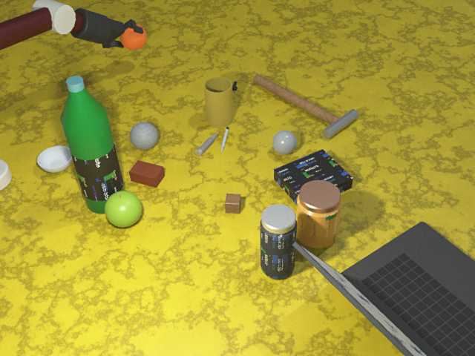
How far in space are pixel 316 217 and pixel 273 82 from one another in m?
0.554

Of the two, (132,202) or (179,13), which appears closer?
(132,202)

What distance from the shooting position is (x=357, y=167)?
133.4cm

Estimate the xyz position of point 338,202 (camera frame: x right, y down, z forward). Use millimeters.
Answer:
(190, 47, 1103)

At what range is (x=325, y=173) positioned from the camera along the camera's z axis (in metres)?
1.278

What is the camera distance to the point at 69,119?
109.5cm

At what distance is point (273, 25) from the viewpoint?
1.811 metres

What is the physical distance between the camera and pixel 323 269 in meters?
0.901

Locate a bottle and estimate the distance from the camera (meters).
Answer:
(90, 145), 1.126 meters

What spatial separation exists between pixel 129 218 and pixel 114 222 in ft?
0.108

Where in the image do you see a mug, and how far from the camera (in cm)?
[219, 101], 140.3 cm

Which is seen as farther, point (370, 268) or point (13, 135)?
point (13, 135)

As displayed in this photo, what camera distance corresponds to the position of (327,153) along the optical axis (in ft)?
4.343

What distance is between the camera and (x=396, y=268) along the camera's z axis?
3.648ft

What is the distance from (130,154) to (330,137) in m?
0.476

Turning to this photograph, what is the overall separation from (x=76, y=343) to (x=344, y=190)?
0.628 m

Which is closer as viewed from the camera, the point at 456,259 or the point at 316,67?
the point at 456,259

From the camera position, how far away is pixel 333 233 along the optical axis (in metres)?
1.147

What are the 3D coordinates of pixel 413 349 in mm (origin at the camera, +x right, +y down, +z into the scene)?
(259, 254, 868)
